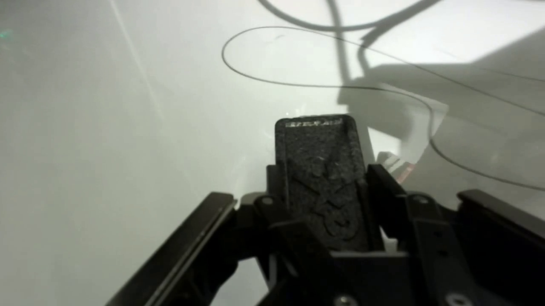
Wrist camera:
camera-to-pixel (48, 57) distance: 0.327 m
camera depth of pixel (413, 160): 0.211 m
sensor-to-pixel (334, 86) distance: 0.262 m
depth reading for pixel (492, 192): 0.193 m
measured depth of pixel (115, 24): 0.353 m
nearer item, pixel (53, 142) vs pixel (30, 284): pixel (30, 284)
